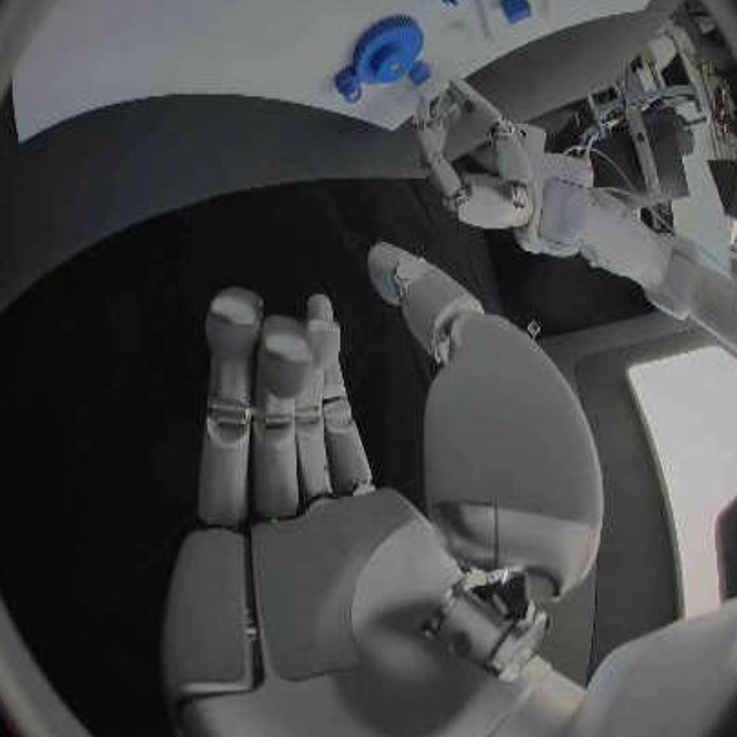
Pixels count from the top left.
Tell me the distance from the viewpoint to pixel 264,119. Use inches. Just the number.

6.5

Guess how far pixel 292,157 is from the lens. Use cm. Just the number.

25.5

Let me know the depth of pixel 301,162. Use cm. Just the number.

28.3

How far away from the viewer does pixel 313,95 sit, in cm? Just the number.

16.1

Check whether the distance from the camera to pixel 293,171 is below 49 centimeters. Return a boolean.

true

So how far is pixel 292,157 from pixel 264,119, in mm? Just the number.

97

